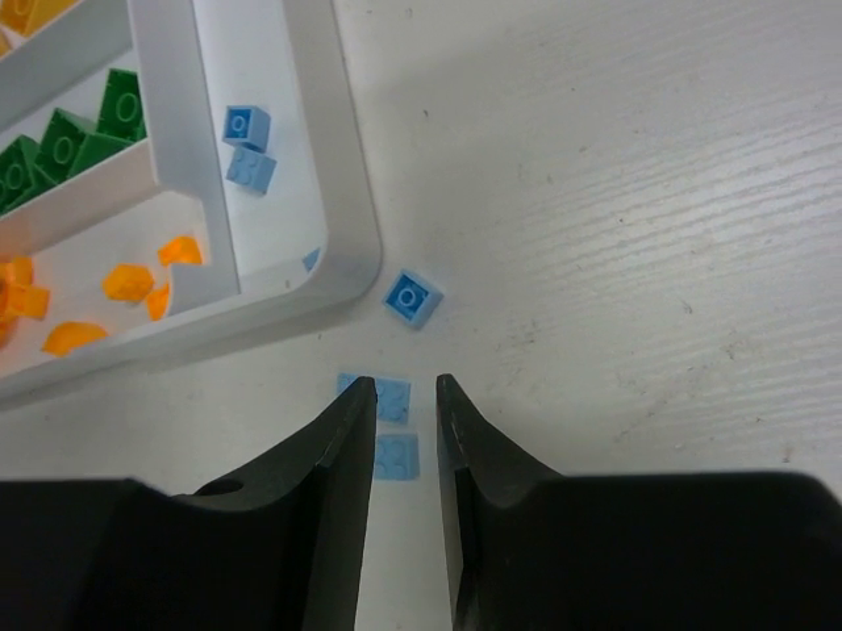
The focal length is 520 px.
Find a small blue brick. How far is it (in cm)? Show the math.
Position in the image: (396, 450)
Endpoints: (396, 434), (396, 480)
Size in the image = 480 − 434 = 46 px
True size ≈ 1.7 cm
Depth = focal length × true size / size in the image = 520 × 1.7 / 46 = 19.2 cm
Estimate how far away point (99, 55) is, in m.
0.27
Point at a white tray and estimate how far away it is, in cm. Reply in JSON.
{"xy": [203, 55], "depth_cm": 24.7}
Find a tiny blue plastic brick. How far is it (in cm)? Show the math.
Position in the image: (413, 299)
Endpoints: (392, 287), (431, 312)
Size in the image = √((431 − 392)² + (312 − 287)²) = 46 px
True size ≈ 1.8 cm
Depth = focal length × true size / size in the image = 520 × 1.8 / 46 = 20.3 cm
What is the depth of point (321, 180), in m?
0.18
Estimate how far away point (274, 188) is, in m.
0.23
